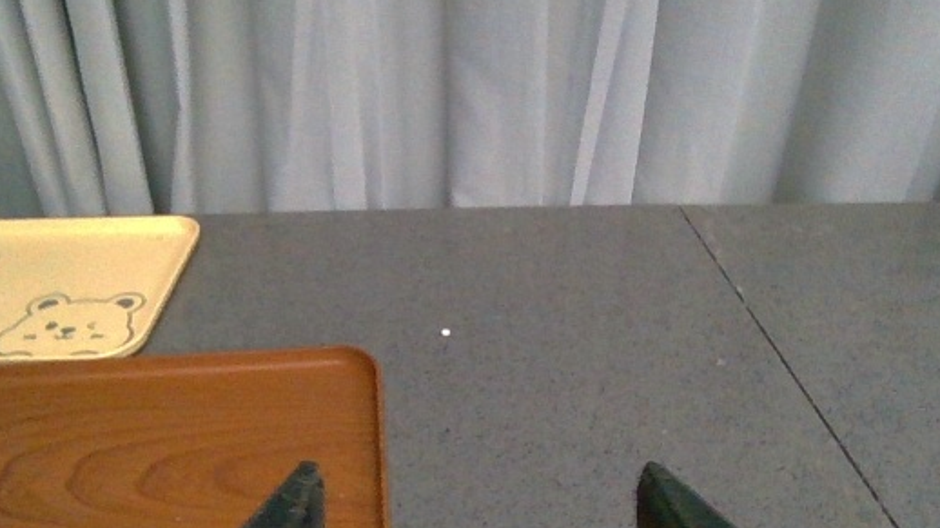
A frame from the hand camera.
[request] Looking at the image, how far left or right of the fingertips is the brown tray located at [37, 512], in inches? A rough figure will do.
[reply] Should be 9in left.
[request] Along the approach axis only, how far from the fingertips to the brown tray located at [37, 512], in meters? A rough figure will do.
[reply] Approx. 0.22m.
